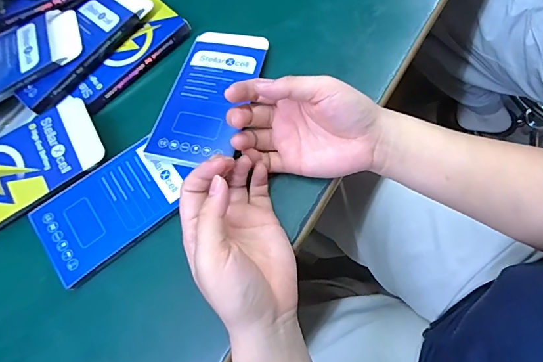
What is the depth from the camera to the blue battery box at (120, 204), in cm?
34.5
